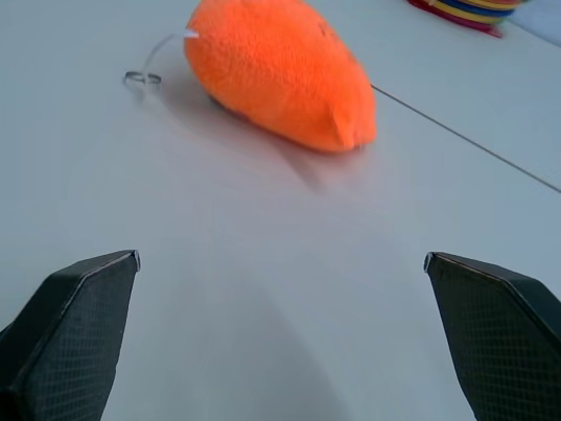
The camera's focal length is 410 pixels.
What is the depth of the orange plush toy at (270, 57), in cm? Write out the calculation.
Real size: about 10.3 cm
Edges: (189, 21), (374, 105)
Apparent size = sqrt((374 - 189)^2 + (105 - 21)^2) = 203 px
Distance = focal length * real size / apparent size = 410 * 10.3 / 203 = 20.8 cm
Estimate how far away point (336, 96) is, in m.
0.201
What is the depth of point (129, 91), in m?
0.223
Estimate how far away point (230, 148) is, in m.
0.217
